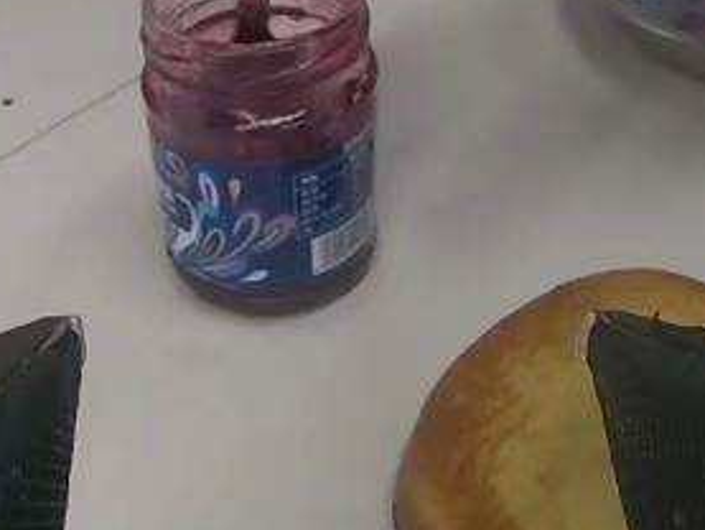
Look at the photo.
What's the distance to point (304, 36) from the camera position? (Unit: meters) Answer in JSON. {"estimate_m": 0.209}
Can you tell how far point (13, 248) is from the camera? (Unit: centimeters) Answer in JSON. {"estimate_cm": 27.9}
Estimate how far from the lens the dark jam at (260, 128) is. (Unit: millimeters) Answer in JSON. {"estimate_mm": 215}
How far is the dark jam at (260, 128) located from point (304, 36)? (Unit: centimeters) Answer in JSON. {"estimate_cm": 2.1}
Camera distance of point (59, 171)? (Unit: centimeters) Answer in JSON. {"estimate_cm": 30.6}
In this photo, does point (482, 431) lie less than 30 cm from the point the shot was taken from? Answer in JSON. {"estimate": true}
